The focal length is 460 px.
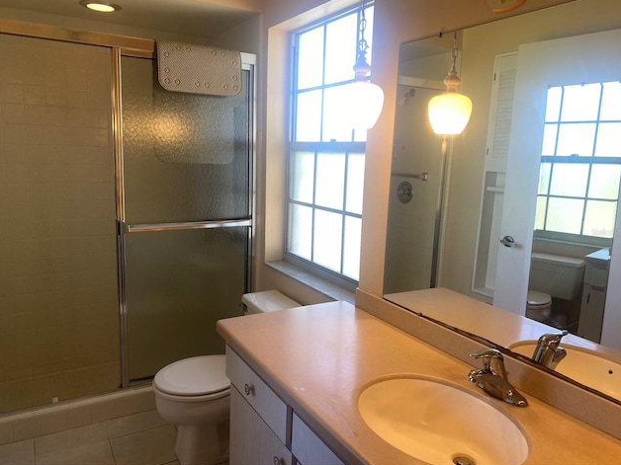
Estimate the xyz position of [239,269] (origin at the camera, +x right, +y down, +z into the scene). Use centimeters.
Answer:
(-44, 23, 285)

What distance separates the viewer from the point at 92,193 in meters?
2.69

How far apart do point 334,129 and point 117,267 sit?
4.57 feet

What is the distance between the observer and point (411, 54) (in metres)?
1.60

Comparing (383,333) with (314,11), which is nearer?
(383,333)

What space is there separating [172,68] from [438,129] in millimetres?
1513

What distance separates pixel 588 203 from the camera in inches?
43.1

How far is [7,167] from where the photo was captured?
2.48 m

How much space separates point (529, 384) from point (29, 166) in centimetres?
259

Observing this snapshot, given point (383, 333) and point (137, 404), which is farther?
point (137, 404)

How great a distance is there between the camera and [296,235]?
2745 millimetres

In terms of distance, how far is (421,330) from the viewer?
155cm

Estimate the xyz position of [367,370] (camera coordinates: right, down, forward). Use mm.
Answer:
(159, 387, 1290)

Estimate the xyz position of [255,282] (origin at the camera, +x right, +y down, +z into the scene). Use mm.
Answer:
(-337, 310, 2832)

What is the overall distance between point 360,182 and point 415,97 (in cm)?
66

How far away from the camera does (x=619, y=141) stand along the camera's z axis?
103 centimetres

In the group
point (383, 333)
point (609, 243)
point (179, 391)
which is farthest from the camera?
point (179, 391)

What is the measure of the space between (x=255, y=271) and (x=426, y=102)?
63.6 inches

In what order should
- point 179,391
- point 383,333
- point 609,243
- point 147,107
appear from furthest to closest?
point 147,107 > point 179,391 > point 383,333 > point 609,243

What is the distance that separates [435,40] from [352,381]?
1.09 meters

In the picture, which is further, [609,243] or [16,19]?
[16,19]

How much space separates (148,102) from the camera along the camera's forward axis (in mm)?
2421

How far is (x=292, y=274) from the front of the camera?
2.49 metres
